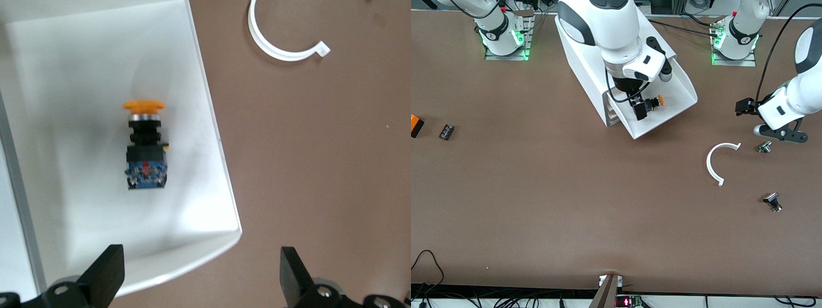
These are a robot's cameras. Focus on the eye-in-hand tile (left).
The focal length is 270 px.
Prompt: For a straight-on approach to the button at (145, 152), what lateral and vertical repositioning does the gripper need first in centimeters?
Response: left by 5.9 and up by 5.4

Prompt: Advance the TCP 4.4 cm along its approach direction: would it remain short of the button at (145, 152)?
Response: Yes

